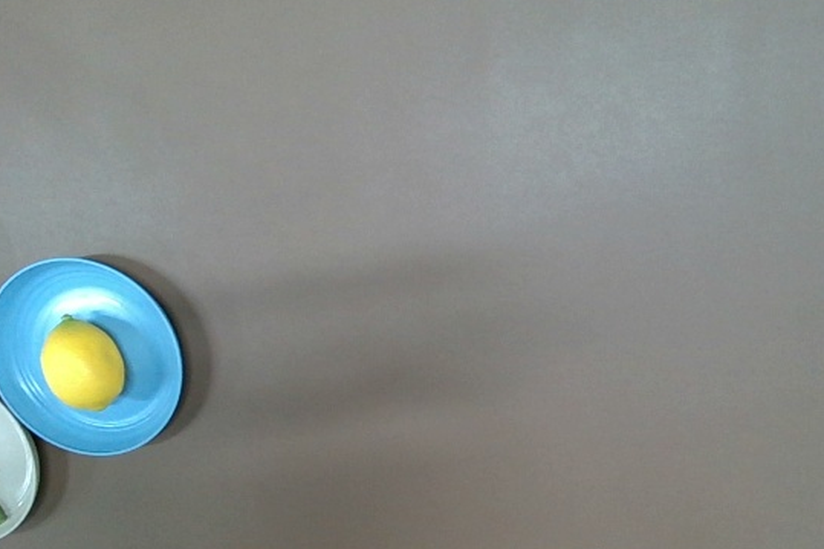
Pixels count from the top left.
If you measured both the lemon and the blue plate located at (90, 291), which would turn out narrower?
the lemon
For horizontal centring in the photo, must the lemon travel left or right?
right
